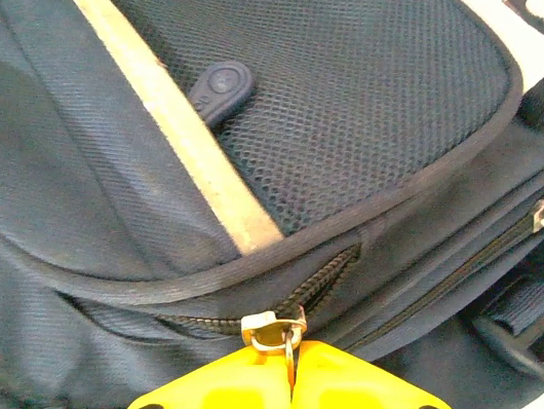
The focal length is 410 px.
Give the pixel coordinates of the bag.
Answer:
(322, 81)

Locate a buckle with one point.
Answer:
(538, 333)

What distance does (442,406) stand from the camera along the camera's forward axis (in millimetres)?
62

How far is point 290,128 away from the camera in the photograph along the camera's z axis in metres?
0.099

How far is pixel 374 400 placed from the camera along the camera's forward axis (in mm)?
67

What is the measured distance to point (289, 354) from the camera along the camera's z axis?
0.081m

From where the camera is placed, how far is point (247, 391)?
70 millimetres

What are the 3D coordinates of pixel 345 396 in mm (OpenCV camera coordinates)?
(13, 33, 69)

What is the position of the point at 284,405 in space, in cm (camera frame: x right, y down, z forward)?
(0.2, 3.2, 6.4)

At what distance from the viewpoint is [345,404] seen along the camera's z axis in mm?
68

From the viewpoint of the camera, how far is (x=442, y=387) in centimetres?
17.3

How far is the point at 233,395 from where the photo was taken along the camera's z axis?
70 mm
